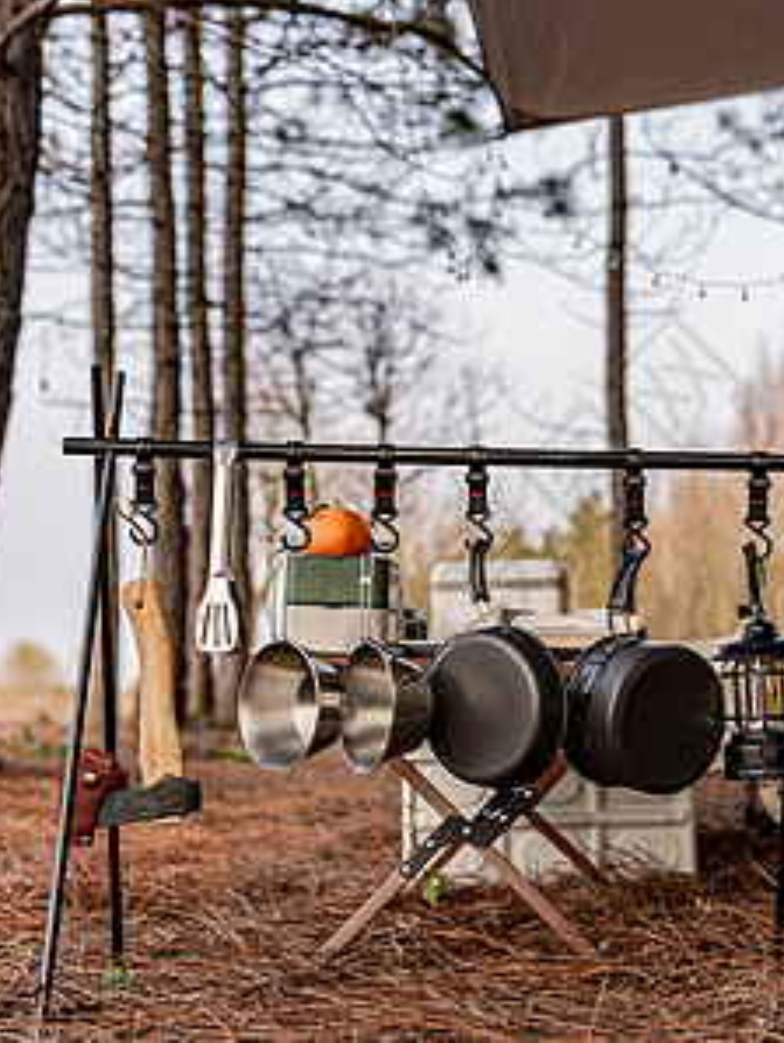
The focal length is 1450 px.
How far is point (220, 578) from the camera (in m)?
1.867
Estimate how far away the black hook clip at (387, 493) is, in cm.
195.8
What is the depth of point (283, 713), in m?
1.990
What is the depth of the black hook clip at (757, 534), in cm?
207.2
